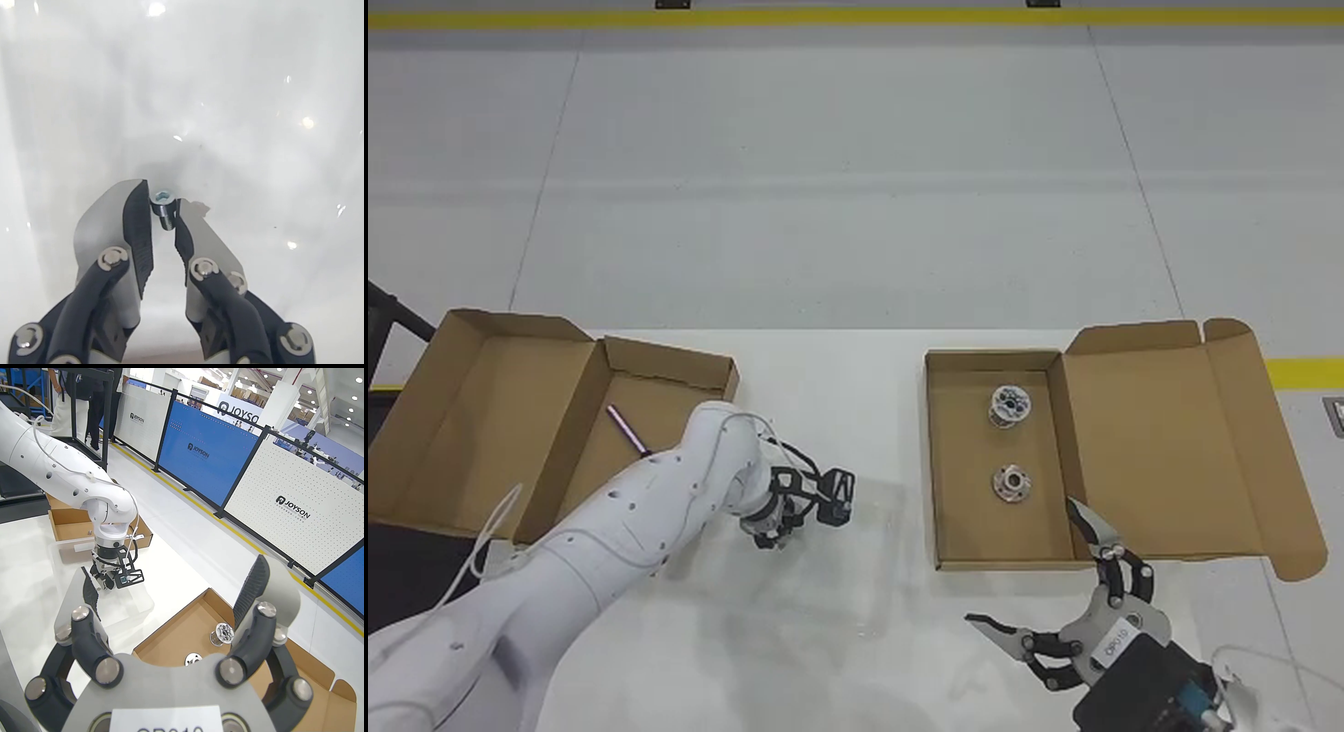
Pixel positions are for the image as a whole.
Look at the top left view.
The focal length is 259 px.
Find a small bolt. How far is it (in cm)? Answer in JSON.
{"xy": [163, 210], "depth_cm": 12.7}
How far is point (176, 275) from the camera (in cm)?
15.9
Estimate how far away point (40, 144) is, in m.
0.109
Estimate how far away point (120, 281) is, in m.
0.088
